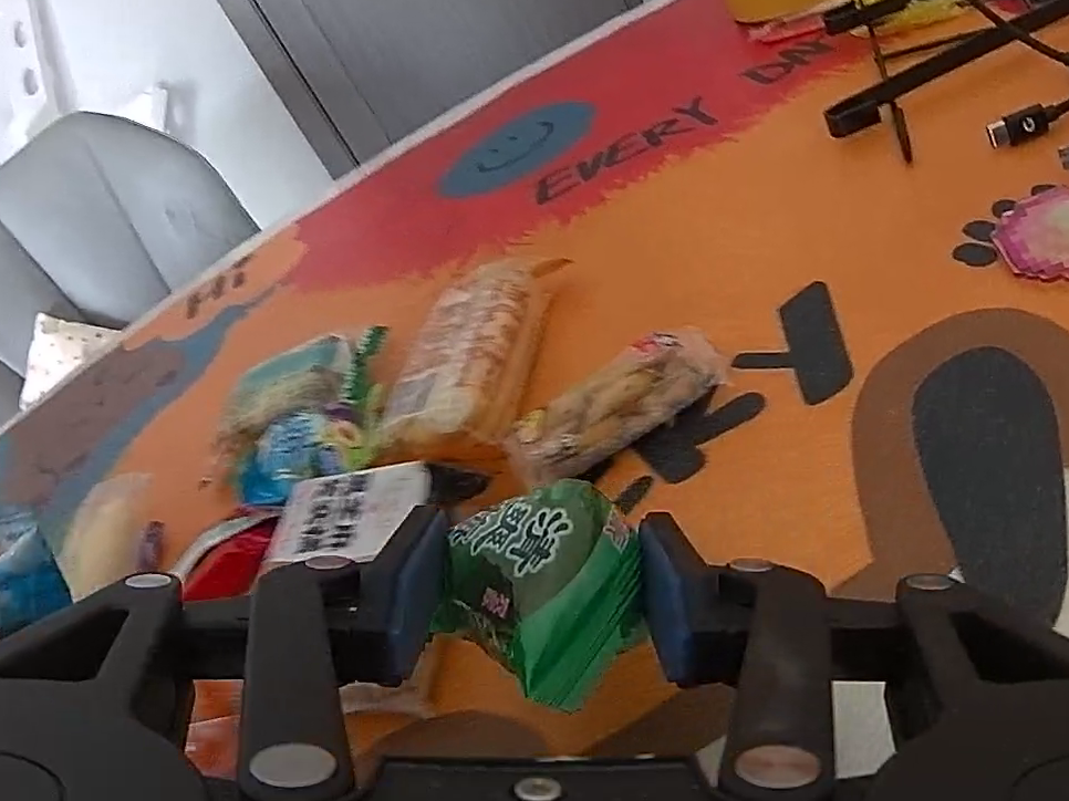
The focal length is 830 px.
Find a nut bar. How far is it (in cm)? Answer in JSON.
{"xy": [613, 407], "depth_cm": 22.1}
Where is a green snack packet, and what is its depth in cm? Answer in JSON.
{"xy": [547, 596], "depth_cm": 11.7}
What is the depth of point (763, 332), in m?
0.240
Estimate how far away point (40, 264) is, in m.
0.895
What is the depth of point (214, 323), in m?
0.467
